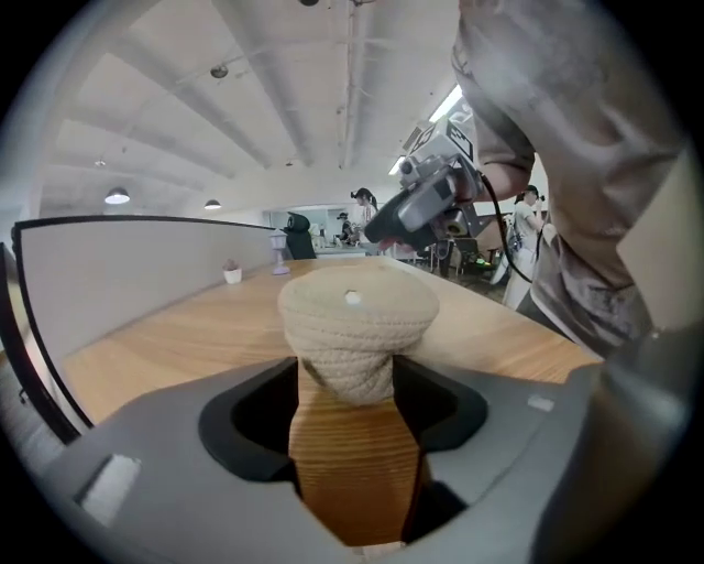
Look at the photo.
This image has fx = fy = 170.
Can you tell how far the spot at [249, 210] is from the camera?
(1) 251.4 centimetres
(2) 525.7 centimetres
(2)
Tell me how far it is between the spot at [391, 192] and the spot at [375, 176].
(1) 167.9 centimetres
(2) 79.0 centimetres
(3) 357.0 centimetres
(2)
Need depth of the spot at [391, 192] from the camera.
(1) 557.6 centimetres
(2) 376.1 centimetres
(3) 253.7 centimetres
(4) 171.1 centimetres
(1)
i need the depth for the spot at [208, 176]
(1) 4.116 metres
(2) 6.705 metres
(1)
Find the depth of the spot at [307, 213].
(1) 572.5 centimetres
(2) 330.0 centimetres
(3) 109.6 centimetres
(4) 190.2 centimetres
(1)
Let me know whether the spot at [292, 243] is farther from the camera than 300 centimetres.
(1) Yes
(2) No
(2)
